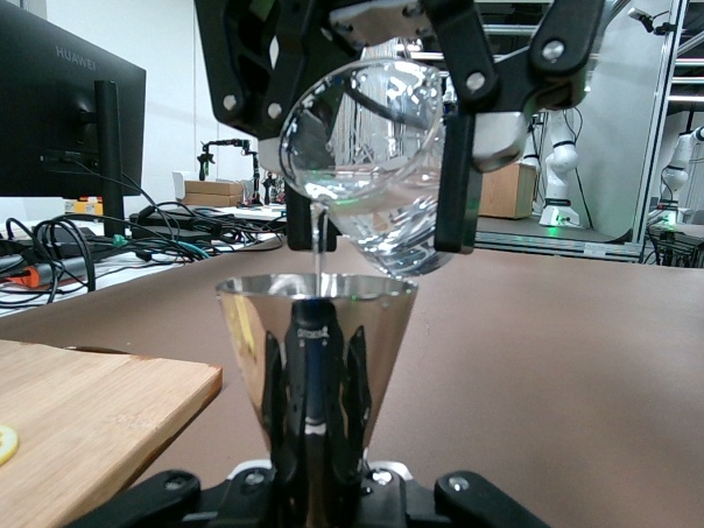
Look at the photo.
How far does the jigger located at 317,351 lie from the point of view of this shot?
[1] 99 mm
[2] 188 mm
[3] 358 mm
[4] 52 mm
1
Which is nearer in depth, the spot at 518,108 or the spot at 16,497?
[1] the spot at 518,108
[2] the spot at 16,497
1
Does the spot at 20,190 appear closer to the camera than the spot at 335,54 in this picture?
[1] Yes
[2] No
2
